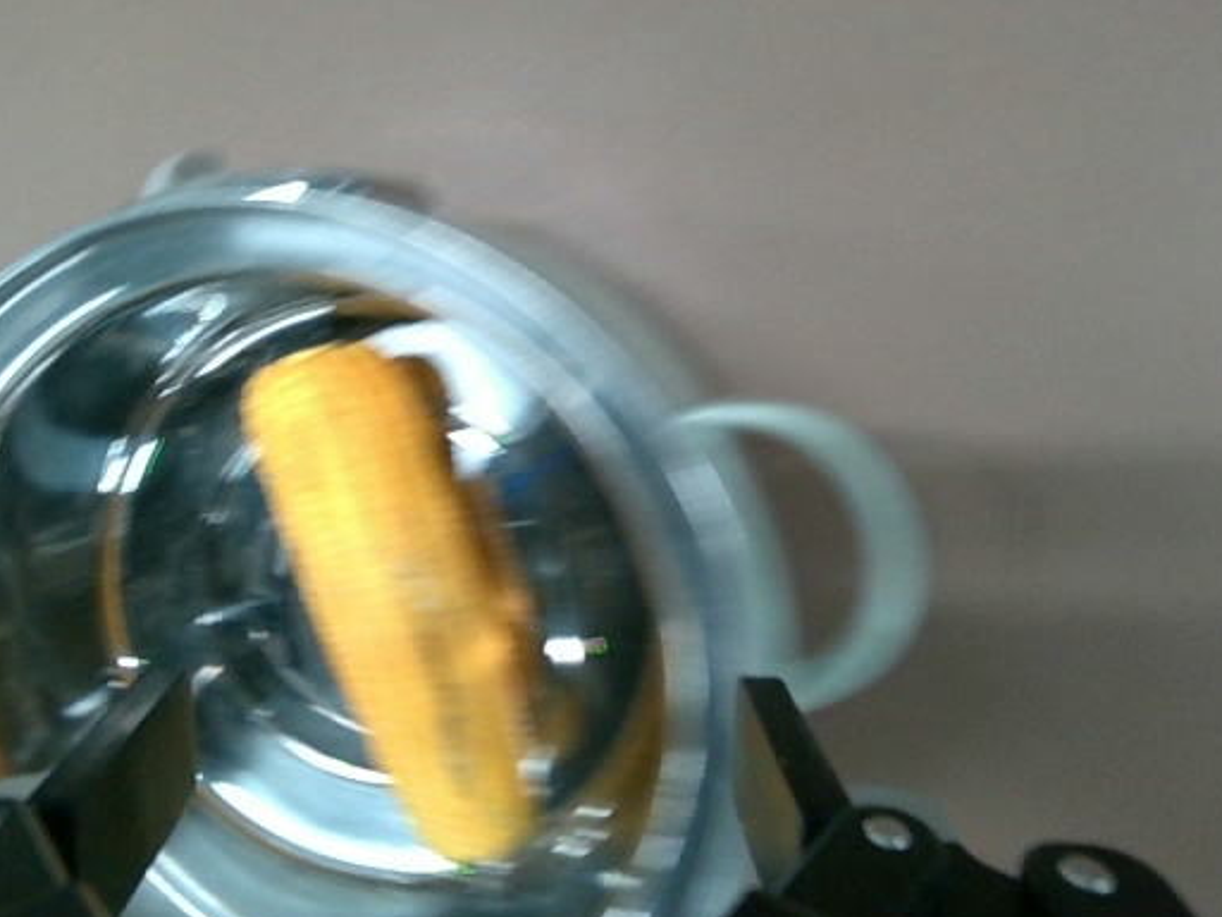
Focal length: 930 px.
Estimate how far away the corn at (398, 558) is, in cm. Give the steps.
Real size ≈ 14.7 cm
Edges: (314, 350), (517, 848)
Size in pixels = sqrt((517 - 314)^2 + (848 - 350)^2) = 538 px
Distance from the camera = focal length * real size / size in pixels = 930 * 14.7 / 538 = 25.4 cm
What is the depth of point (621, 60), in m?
0.33
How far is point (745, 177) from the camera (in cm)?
32.2
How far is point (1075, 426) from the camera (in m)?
0.30
